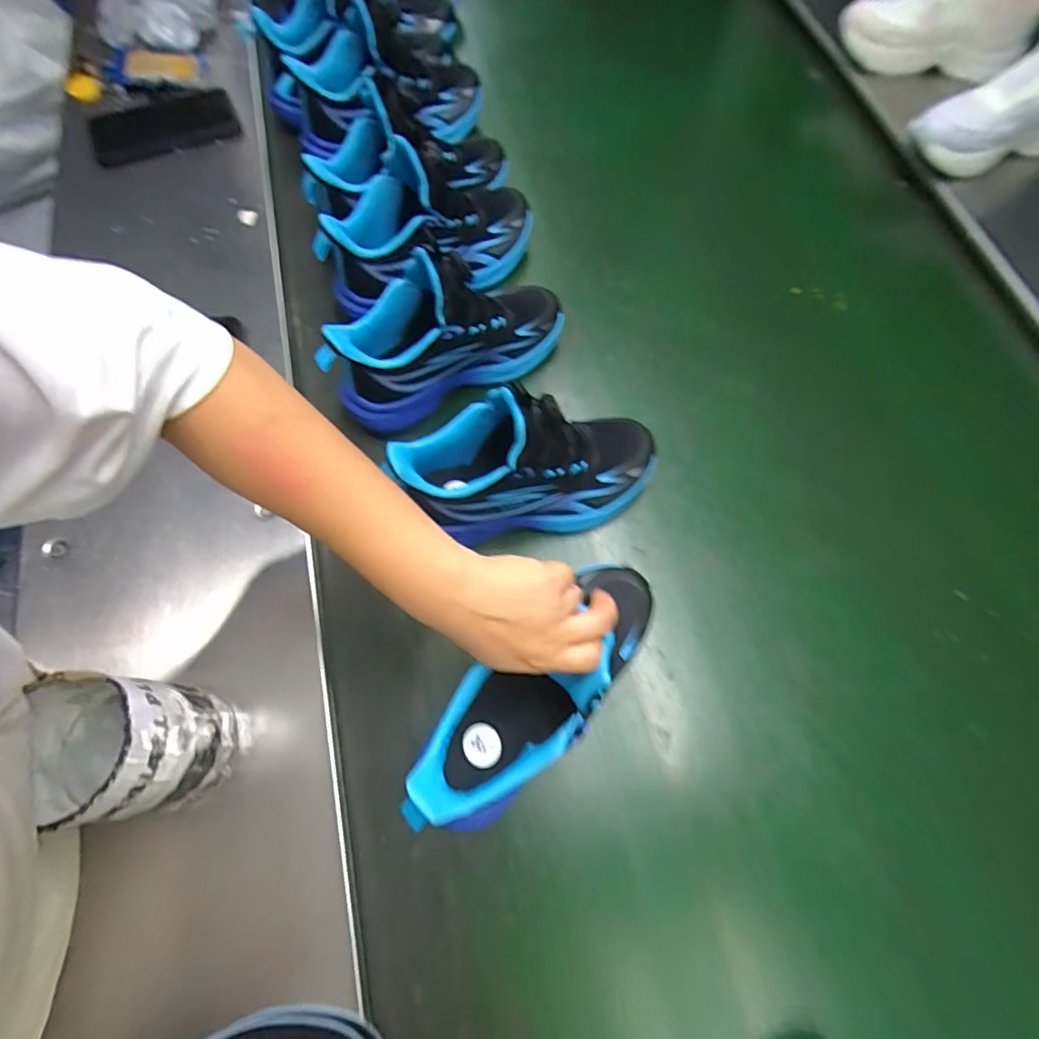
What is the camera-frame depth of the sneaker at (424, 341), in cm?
50.0
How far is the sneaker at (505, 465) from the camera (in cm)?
44.5
